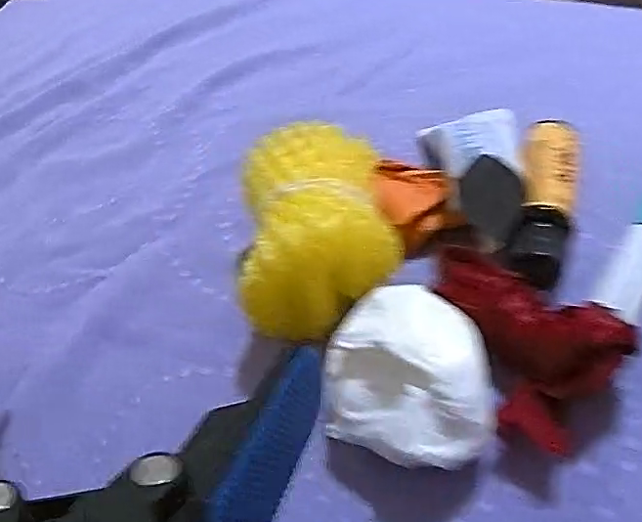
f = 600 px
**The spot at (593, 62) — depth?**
approximately 0.282 m

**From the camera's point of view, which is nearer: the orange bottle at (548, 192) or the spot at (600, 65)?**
the orange bottle at (548, 192)

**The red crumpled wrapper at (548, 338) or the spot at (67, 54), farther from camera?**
the spot at (67, 54)

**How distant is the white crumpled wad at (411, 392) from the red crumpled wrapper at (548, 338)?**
approximately 0.041 m

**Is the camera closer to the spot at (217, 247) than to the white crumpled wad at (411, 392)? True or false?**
false

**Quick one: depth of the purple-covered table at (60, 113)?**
approximately 0.370 m

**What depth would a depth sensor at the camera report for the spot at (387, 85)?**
approximately 0.308 m

